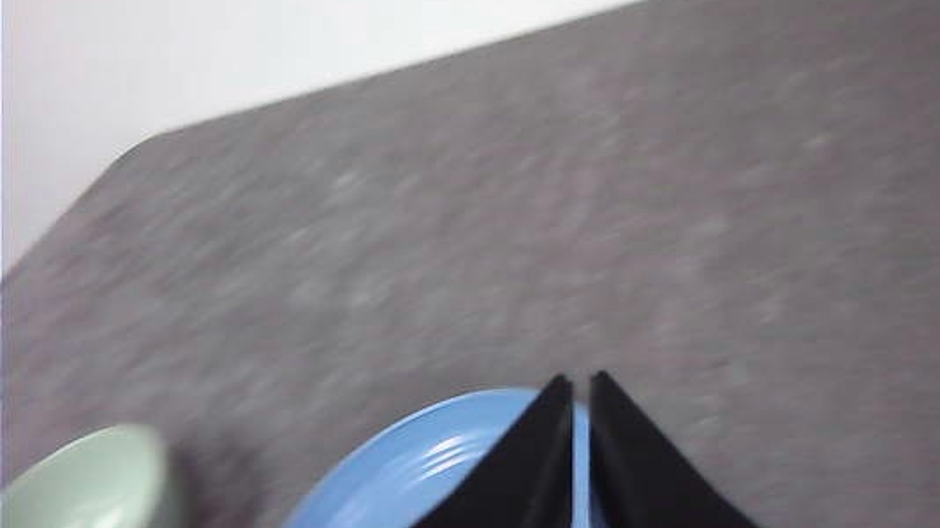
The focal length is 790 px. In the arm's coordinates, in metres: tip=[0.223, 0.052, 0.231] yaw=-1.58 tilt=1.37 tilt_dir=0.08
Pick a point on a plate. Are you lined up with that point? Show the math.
Plate: at (395, 497)
Where the gripper would land if lowered straight down: below the image
Gap right in the image ≈ -0.184 m
Gap up in the image ≈ 0.164 m
Image right, in the arm's axes = (cos(yaw), sin(yaw)) = (cos(-1.58), sin(-1.58)) = (-0.009, -1.000)
Image up, in the arm's axes = (-sin(yaw), cos(yaw)) = (1.000, -0.009)
Move = gap right × image right + gap up × image up = -0.184 × (-0.009, -1.000) + 0.164 × (1.000, -0.009) = (0.166, 0.183) m
New position = tip + move = (0.223, 0.052) + (0.166, 0.183) = (0.389, 0.235) m
Distance to move = √(0.166² + 0.183²) = 0.247 m
Lined up (within 0.02 m)? 0.247 ≥ 0.02, so no
